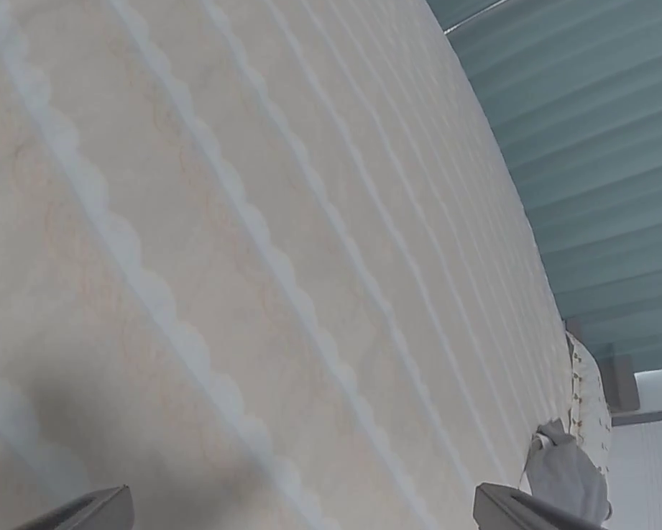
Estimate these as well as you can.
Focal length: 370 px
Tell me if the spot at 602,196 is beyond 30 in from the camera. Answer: Yes
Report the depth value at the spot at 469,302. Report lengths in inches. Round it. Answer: 18
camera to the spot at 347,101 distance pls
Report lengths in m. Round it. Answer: 0.35
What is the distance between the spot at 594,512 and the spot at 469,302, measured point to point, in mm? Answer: 426
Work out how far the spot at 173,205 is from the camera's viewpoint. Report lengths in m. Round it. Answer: 0.17
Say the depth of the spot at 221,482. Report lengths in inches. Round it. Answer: 6
